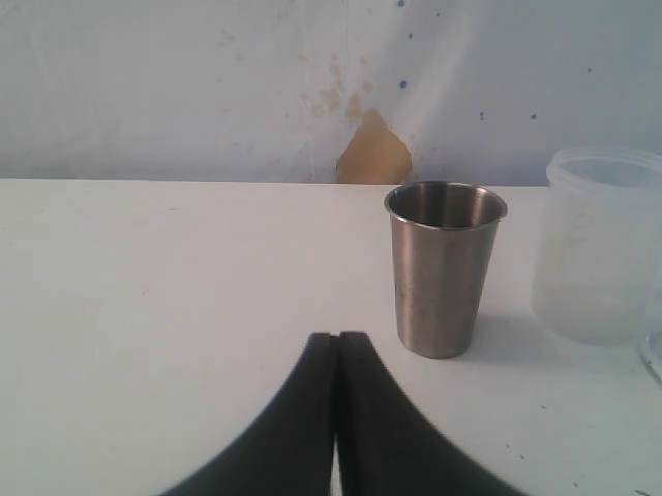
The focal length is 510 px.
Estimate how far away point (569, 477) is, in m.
0.308
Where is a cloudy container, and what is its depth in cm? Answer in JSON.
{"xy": [599, 244], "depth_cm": 37.2}
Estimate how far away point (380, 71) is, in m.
0.680
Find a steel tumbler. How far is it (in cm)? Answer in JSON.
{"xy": [445, 270], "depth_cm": 35.4}
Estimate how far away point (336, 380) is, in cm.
9.4
